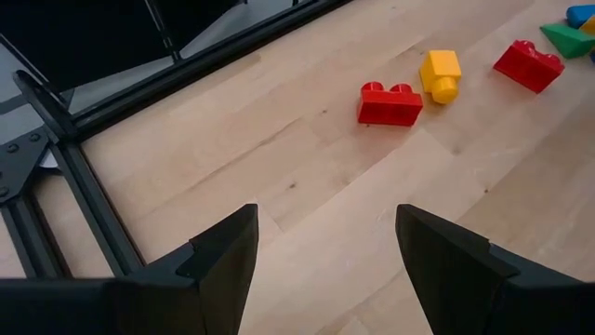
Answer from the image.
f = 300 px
- How far is pixel (158, 115) located from pixel (340, 265)? (in meters) Format: JSON
- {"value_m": 0.256}
- Check which of pixel (340, 265) and pixel (108, 46) is farther from the camera. Format: JSON
- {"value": "pixel (108, 46)"}
- How far away from the viewer does pixel (94, 183) sit? (in meters) Format: JSON
- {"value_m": 0.287}
- Determine whether pixel (444, 130) is located at a distance greater than 0.9m from the camera. Format: JSON
- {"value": false}
- What's the distance to pixel (272, 182) from the camera position? (in meters) Format: JSON
- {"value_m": 0.308}
- camera to pixel (158, 115) distance pls
(in meters) Format: JSON
- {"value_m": 0.339}
- Estimate the distance from the camera to pixel (548, 125). (in meters) Format: JSON
- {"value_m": 0.349}
